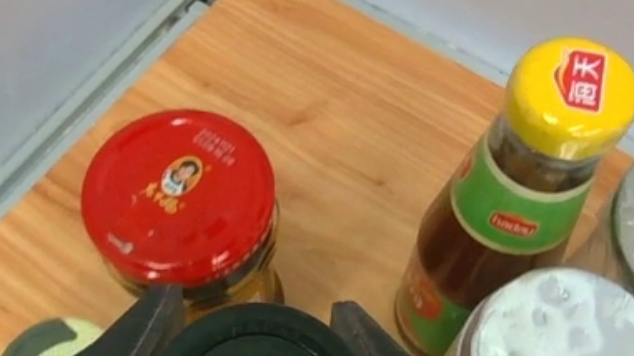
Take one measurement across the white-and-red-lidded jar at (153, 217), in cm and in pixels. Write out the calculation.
Physical span ~ 6.3 cm
Edge pixels: (86, 224), (276, 205)
Span in pixels = sqrt((276 - 86)**2 + (224 - 205)**2) = 191 px
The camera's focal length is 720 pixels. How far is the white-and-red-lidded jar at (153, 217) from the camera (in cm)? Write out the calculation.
Depth = focal length * physical span / span in pixels = 720 * 6.3 / 191 = 23.7 cm
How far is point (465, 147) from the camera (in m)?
0.397
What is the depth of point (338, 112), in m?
0.411
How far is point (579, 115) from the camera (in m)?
0.181
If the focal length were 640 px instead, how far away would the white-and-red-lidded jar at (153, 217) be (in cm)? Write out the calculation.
Depth = focal length * physical span / span in pixels = 640 * 6.3 / 191 = 21.1 cm
